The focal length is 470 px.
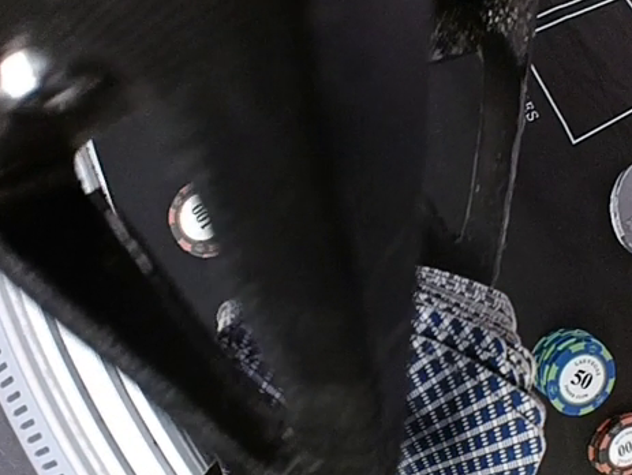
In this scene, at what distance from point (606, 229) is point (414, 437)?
0.739ft

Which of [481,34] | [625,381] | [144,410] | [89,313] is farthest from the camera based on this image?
[144,410]

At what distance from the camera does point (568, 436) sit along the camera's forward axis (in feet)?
0.74

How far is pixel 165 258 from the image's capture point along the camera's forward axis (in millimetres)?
260

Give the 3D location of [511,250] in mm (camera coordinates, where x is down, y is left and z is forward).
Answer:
(7, -104, 234)

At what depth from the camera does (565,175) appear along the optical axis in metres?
0.23

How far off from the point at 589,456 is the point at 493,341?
24.3 centimetres

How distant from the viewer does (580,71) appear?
22.9 cm

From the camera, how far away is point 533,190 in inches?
9.18

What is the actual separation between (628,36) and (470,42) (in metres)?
0.22

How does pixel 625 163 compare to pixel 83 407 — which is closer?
pixel 625 163

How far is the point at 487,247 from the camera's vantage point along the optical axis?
108mm

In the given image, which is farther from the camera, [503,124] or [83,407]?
[83,407]

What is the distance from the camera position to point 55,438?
27.1cm

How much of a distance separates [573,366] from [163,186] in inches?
9.63

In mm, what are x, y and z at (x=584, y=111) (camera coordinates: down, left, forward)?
(-72, -154, 229)

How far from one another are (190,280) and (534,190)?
198 millimetres

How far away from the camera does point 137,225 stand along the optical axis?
0.862 feet

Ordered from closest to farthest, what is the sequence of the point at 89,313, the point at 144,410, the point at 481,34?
the point at 89,313, the point at 481,34, the point at 144,410

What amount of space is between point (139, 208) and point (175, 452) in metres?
0.15

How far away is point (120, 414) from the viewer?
26.4 cm

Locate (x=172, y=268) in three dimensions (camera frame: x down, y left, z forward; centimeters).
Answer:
(1.8, 8.3, 25.9)

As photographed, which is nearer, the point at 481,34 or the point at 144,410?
the point at 481,34
